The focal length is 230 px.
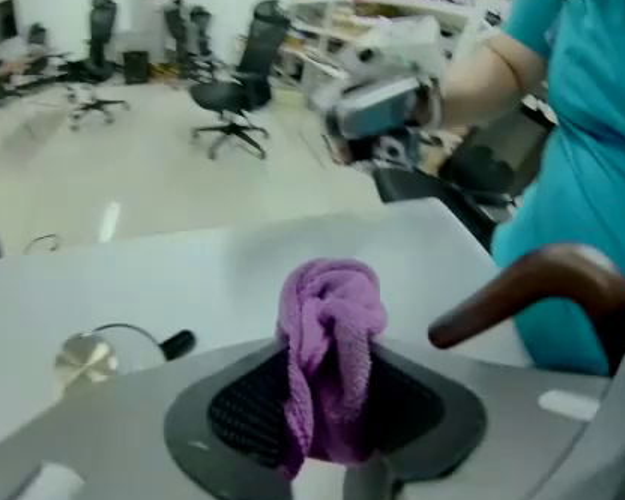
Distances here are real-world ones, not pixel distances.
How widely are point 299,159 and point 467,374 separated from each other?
6.549 feet

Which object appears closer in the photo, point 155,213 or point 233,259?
point 233,259

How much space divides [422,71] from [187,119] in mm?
2458

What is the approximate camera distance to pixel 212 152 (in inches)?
62.37

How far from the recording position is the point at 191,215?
48.70 inches

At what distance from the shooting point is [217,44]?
2800 mm

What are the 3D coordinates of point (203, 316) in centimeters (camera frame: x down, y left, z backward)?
(6.7, 10.8, -21.2)

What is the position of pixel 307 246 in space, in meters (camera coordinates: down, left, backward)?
(-0.004, 0.007, -0.295)

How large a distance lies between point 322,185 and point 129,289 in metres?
1.652

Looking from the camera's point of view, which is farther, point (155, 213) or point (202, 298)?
point (155, 213)

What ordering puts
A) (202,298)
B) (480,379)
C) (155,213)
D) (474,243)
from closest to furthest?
(480,379) → (202,298) → (474,243) → (155,213)

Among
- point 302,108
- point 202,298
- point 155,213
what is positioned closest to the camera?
point 202,298

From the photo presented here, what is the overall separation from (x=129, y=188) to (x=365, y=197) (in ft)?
5.678

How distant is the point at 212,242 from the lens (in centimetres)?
26.2

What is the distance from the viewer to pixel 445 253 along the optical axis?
35.7 cm

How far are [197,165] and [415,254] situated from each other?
1671mm

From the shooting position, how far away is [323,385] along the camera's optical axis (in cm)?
10.3

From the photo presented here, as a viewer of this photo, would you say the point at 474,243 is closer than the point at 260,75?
Yes

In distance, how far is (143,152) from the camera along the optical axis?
4.762 ft

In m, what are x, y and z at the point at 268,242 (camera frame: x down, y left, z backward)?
(-0.009, 0.056, -0.284)

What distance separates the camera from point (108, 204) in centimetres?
110.4

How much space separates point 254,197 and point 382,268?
130.4 centimetres

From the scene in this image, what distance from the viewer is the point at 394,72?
0.198 metres
